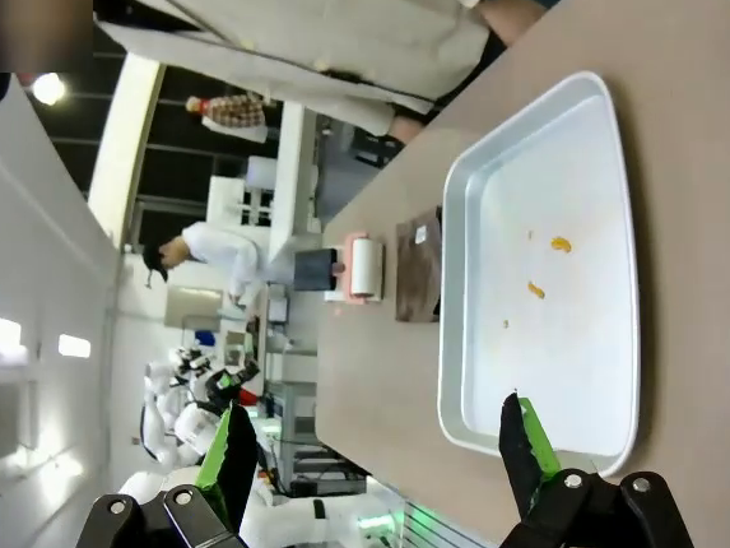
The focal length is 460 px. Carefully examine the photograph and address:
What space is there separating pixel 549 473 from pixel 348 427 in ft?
3.013

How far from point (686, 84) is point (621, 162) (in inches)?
3.48

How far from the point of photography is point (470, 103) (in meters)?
0.620

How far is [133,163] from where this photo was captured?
522.1 centimetres

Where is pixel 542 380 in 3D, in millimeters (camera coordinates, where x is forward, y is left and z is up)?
(428, -174, -104)

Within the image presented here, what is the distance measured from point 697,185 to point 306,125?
2.079 metres

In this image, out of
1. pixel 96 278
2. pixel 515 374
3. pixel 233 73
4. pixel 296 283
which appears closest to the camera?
pixel 515 374

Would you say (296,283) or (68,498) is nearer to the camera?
(296,283)

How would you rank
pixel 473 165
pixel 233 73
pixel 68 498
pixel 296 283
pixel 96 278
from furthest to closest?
pixel 96 278
pixel 68 498
pixel 296 283
pixel 233 73
pixel 473 165

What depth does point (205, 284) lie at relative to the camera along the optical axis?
5785mm

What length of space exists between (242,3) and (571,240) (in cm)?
54.1

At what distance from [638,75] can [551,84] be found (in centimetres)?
12.9

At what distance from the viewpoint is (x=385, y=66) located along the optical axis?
706 mm

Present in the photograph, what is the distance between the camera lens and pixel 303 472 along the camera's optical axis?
2.433 metres

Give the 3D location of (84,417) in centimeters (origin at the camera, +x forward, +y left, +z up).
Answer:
(404.0, 288.5, -148.3)

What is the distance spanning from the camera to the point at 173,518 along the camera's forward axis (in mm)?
86

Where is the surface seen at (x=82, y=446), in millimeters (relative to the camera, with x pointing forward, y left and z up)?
(3866, 2846, -1747)

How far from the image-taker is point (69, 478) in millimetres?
3404

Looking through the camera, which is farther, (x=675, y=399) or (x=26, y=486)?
(x=26, y=486)

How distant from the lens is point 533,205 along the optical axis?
0.470m

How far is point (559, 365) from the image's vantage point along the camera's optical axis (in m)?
0.405

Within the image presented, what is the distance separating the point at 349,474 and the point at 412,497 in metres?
2.296

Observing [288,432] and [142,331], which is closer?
[288,432]
